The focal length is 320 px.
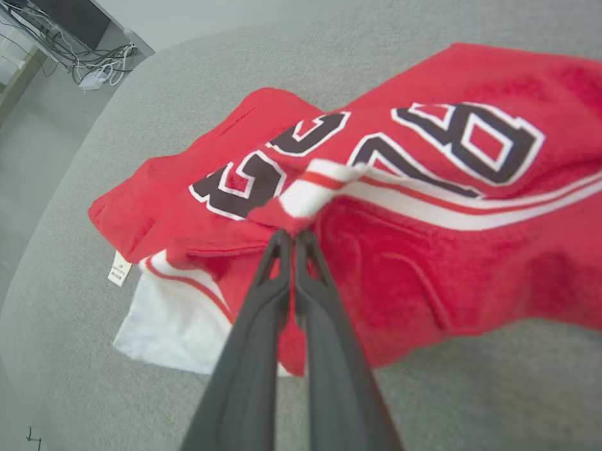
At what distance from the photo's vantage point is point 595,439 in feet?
0.362

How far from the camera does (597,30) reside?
17.1 centimetres

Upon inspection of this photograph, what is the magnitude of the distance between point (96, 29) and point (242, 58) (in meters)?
2.098

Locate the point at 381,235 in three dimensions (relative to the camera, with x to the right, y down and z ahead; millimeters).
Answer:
(35, 4, 138)

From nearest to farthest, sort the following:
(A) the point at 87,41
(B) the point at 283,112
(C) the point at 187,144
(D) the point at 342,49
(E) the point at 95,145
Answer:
(B) the point at 283,112 < (D) the point at 342,49 < (C) the point at 187,144 < (E) the point at 95,145 < (A) the point at 87,41

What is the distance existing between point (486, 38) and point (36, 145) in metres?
2.254

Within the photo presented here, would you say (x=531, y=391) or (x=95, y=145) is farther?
(x=95, y=145)

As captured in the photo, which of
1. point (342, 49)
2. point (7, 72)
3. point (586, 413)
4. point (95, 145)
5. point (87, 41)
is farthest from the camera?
point (7, 72)

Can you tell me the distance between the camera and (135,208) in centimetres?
25.9

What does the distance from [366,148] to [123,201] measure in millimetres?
230

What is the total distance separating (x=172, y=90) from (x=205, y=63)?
5.3cm

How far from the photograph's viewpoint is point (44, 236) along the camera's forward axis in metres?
0.398

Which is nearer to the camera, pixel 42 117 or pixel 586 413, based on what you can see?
pixel 586 413

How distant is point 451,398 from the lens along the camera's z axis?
13.5 centimetres

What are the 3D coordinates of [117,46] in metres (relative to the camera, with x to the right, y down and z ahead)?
(-0.992, -0.970, 1.636)

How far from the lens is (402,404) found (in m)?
0.143

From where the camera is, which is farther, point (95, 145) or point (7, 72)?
point (7, 72)

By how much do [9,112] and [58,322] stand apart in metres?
2.870

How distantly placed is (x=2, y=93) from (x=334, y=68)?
3.035 meters

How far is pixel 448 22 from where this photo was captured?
0.225 meters

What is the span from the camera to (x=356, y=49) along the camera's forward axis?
0.843ft

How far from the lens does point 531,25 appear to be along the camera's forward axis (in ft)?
0.628

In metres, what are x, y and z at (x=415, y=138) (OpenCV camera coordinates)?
(0.045, -0.035, 0.125)
